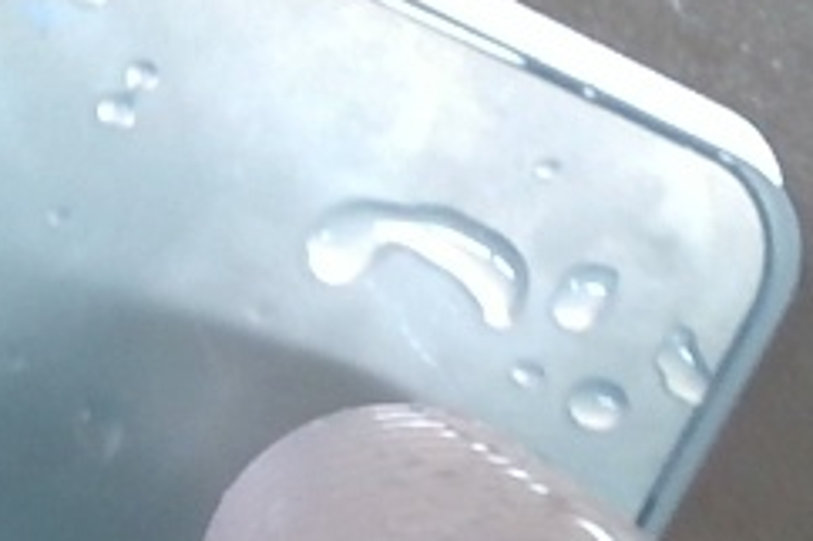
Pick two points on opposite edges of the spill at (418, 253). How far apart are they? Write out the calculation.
Actual span ~ 3.4 cm
Endpoints: (321, 228), (526, 282)
Span in the image = sqrt((526 - 321)**2 + (282 - 228)**2) = 212 px
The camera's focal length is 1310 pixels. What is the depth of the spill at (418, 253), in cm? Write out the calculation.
Distance = focal length * actual span / span in the image = 1310 * 3.4 / 212 = 21.0 cm
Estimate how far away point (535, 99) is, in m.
0.197
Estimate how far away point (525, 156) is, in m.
0.199
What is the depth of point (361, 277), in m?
0.201
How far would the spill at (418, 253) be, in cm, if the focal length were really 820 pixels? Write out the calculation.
Distance = focal length * actual span / span in the image = 820 * 3.4 / 212 = 13.2 cm
